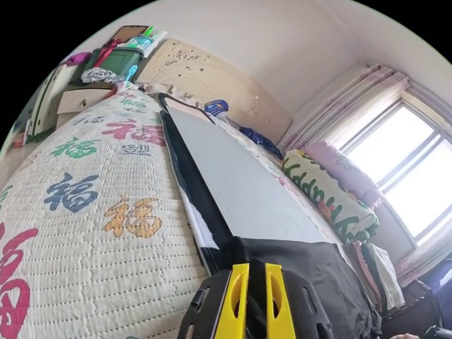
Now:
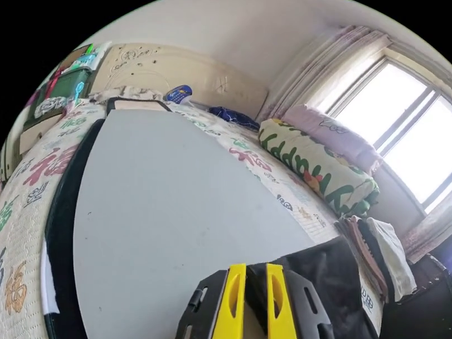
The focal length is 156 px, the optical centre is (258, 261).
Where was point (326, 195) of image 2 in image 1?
[336, 223]
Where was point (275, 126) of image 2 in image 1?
[299, 157]
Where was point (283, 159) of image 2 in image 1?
[303, 188]
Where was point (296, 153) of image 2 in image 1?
[315, 184]
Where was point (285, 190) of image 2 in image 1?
[310, 214]
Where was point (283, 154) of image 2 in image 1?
[303, 183]
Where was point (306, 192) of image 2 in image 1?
[320, 218]
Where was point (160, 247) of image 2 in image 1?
[271, 231]
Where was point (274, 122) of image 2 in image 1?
[298, 153]
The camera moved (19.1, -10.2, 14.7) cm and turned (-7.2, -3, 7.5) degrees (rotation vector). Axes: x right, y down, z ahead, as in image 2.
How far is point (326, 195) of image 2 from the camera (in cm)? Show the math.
Match in image 1: (336, 223)
Lens distortion: too large to triangulate
Estimated depth: about 102.0 cm
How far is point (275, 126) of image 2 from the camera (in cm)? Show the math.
Match in image 1: (299, 157)
Lens distortion: too large to triangulate
Estimated depth: about 111.2 cm
